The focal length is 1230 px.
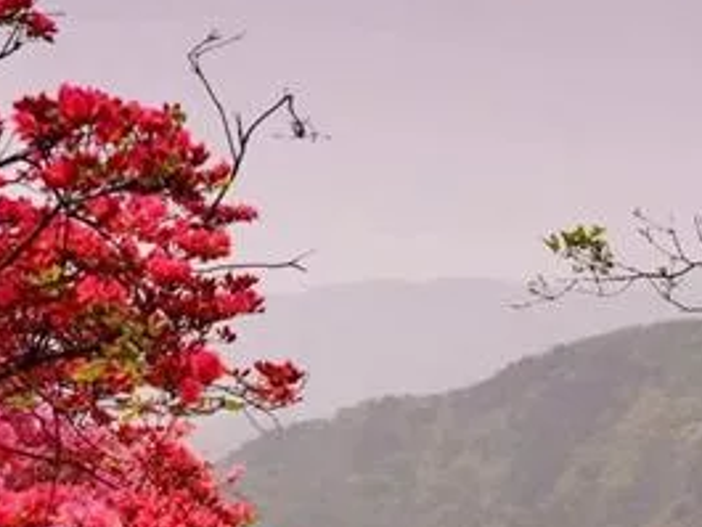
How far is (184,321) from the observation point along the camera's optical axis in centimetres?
633

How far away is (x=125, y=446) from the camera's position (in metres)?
10.0

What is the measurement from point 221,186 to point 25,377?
174 centimetres

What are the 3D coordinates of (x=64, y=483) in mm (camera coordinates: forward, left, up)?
(11219, 2662, -2047)

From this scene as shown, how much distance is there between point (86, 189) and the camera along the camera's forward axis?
5.20m

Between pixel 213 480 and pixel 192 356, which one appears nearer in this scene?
pixel 192 356

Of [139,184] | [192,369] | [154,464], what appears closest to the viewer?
[139,184]

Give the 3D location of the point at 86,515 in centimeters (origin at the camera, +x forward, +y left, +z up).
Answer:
(893, 196, -186)

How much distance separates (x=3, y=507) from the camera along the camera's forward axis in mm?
7152

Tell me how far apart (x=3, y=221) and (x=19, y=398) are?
3.08ft

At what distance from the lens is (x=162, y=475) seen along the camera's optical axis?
9.38m

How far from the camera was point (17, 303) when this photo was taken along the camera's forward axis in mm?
6272

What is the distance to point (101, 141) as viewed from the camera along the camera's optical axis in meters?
5.16

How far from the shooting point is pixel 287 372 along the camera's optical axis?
23.3 ft

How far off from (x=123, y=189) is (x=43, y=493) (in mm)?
2957

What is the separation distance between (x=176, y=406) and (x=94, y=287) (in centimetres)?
82

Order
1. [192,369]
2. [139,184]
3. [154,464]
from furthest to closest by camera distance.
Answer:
[154,464], [192,369], [139,184]

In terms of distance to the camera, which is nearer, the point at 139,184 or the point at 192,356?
the point at 139,184

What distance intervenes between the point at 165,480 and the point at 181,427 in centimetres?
43

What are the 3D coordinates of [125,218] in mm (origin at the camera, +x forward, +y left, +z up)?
(6246, 1154, 231)

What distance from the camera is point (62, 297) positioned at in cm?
594

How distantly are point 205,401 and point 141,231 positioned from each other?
1005mm

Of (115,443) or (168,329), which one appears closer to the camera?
(168,329)
